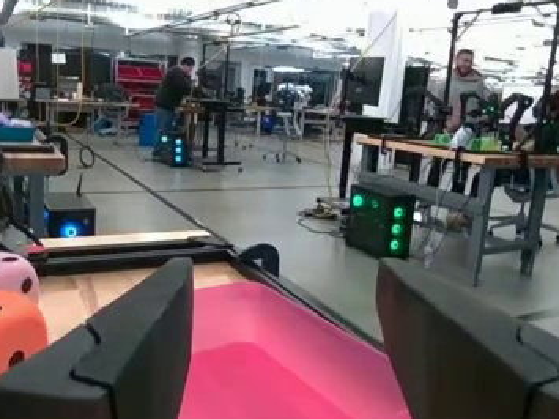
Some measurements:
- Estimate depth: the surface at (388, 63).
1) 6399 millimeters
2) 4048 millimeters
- 2) 4048 millimeters
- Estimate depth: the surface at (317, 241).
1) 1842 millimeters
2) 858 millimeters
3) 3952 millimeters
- 3) 3952 millimeters
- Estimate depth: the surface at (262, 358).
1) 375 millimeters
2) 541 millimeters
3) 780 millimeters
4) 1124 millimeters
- 2) 541 millimeters
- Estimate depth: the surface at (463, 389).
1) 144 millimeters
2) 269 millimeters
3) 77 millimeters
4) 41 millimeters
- 3) 77 millimeters
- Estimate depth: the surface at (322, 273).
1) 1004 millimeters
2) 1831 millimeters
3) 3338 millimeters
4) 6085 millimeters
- 3) 3338 millimeters
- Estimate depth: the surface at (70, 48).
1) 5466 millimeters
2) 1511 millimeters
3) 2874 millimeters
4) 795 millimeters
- 1) 5466 millimeters
